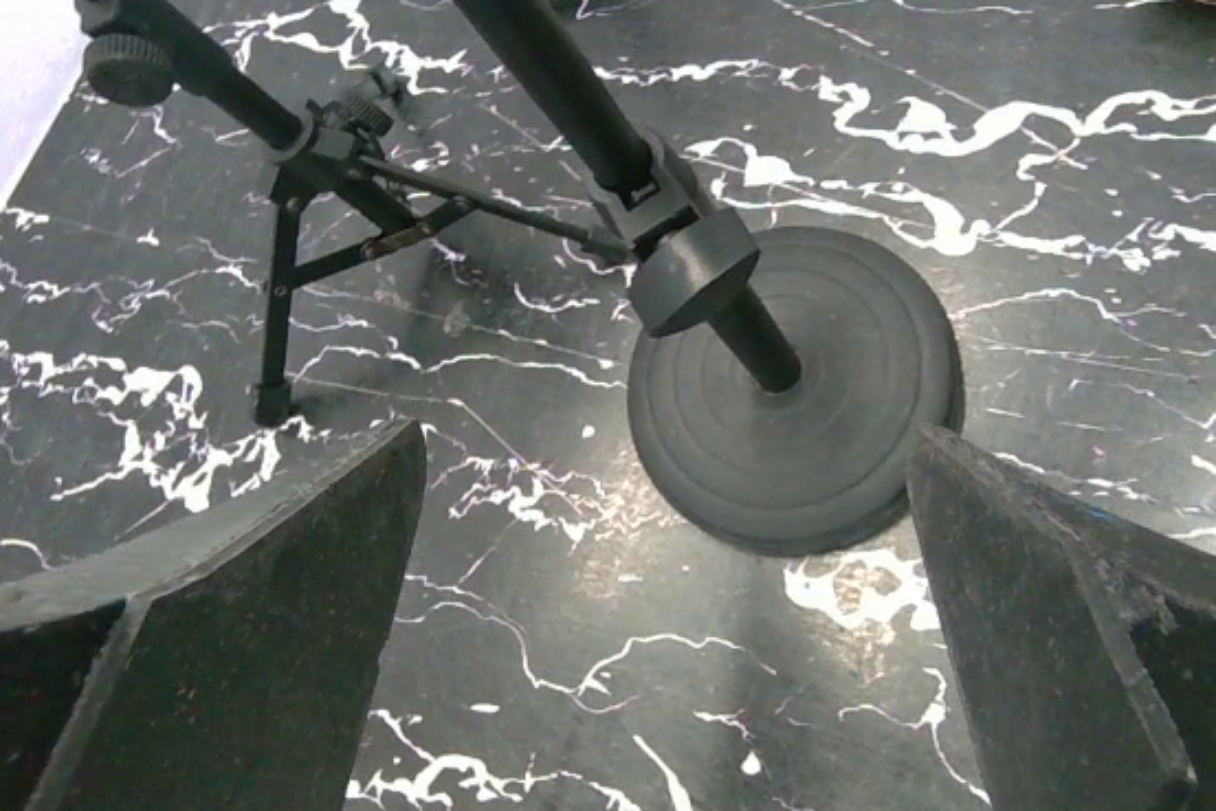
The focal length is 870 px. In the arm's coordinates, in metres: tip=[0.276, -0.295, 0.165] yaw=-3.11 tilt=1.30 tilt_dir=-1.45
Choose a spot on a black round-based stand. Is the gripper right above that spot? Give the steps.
Black round-based stand: at (836, 409)
Where the gripper would land: (816, 571)
Error right in the image ~ 0.013 m
Error up in the image ~ 0.048 m
Image right, in the arm's axes = (cos(yaw), sin(yaw)) = (cos(-3.11), sin(-3.11)) = (-1.000, -0.032)
Image up, in the arm's axes = (-sin(yaw), cos(yaw)) = (0.032, -1.000)
Move = error right * image right + error up * image up = 0.013 * (-1.000, -0.032) + 0.048 * (0.032, -1.000) = (-0.011, -0.048) m
New position = tip + move = (0.276, -0.295) + (-0.011, -0.048) = (0.265, -0.343) m
Length of the move = sqrt((-0.011)**2 + (-0.048)**2) = 0.049 m
Lined up (within 0.02 m)? 0.049 >= 0.02, so no
